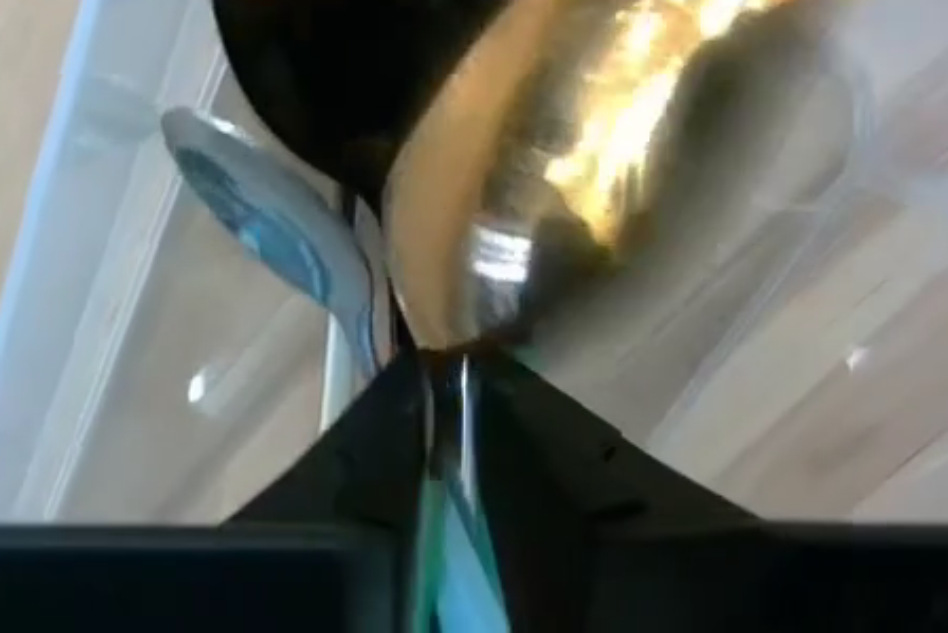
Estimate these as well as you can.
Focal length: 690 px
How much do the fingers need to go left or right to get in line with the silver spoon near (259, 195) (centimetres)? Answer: Just about 3.2 centimetres left.
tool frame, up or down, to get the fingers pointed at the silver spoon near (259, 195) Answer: The gripper should go up.
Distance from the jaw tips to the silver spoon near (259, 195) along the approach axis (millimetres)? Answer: Approx. 19 millimetres.
